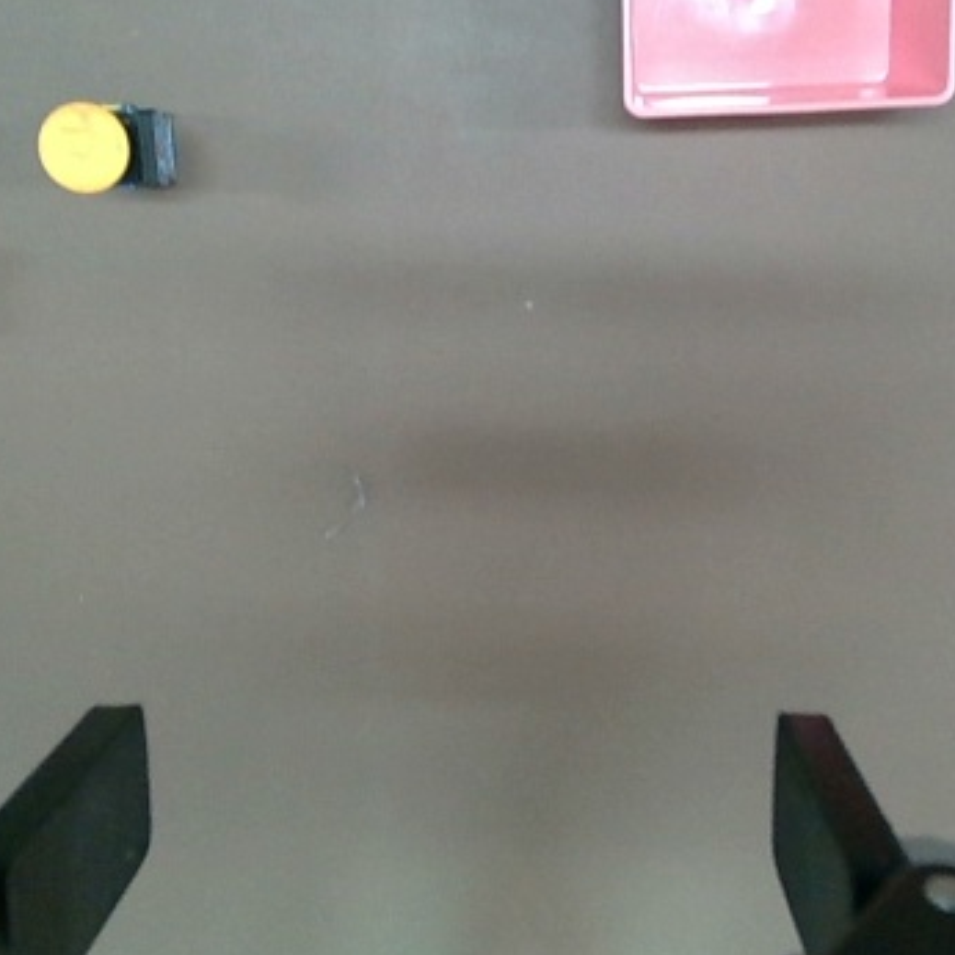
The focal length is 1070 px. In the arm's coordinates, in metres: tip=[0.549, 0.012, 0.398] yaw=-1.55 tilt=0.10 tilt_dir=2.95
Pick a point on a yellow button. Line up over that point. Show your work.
Yellow button: pixel (84, 142)
Spot straight below the gripper: (529, 305)
Error right in the image: about -0.191 m
Error up in the image: about 0.087 m
Image right, in the arm's axes = (cos(yaw), sin(yaw)) = (cos(-1.55), sin(-1.55)) = (0.021, -1.000)
Image up, in the arm's axes = (-sin(yaw), cos(yaw)) = (1.000, 0.021)
Move = error right * image right + error up * image up = -0.191 * (0.021, -1.000) + 0.087 * (1.000, 0.021) = (0.083, 0.193) m
New position = tip + move = (0.549, 0.012) + (0.083, 0.193) = (0.632, 0.205) m
Length of the move = sqrt(0.083^2 + 0.193^2) = 0.210 m
Lined up before moving (within 0.02 m)? 0.210 >= 0.02, so no
